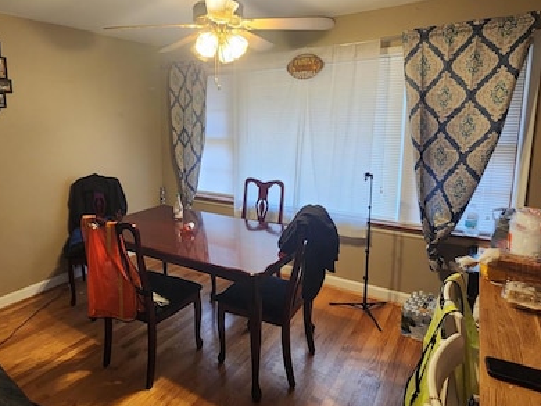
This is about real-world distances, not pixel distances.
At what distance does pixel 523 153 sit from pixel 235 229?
1.90m

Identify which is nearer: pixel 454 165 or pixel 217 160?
pixel 454 165

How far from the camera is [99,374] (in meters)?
2.07

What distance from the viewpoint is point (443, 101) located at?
267 cm

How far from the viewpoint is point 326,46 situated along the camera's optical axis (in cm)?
297

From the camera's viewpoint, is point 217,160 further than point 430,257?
Yes

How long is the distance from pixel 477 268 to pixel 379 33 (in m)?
1.80

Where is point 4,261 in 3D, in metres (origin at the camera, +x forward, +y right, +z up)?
(2.60, -2.09, -0.46)

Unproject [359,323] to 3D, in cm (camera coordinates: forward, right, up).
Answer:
(286, 60, -85)

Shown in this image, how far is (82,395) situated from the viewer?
1.91 m

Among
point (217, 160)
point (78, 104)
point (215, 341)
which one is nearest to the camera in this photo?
point (215, 341)

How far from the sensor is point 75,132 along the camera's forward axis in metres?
2.98

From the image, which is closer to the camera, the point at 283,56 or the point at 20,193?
the point at 20,193

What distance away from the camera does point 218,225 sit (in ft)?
8.51

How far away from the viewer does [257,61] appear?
127 inches

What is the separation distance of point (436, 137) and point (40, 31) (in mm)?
3072

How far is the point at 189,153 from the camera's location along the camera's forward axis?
3.76 m

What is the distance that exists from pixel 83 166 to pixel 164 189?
1067 mm

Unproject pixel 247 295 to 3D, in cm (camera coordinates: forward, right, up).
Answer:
(212, -15, -51)

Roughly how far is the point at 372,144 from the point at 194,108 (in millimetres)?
1751

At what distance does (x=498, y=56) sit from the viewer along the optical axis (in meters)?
2.49

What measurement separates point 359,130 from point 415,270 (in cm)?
114

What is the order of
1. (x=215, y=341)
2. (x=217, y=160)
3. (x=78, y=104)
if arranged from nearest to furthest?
(x=215, y=341)
(x=78, y=104)
(x=217, y=160)
